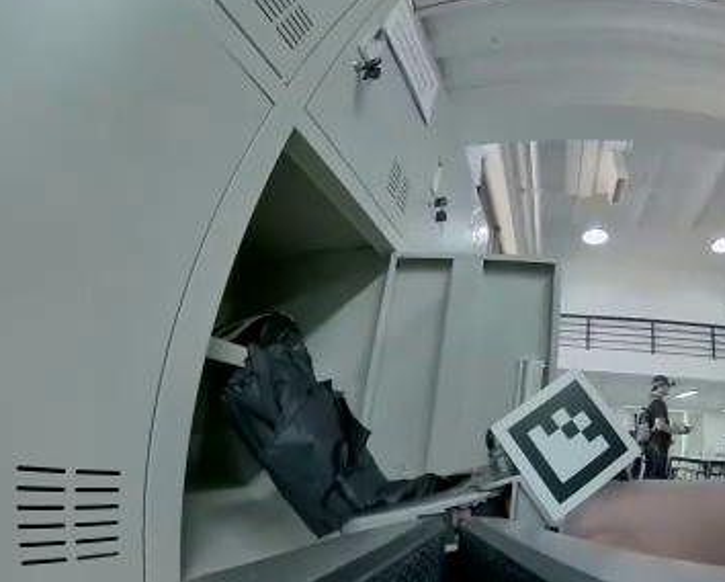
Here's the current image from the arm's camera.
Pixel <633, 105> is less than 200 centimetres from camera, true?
yes
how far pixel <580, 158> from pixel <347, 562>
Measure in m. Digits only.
5.770
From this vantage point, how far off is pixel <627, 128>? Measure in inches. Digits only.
46.7
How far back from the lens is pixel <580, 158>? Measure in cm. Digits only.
415.7
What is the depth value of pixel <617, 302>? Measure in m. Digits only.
5.137
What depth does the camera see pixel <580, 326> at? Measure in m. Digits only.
5.571
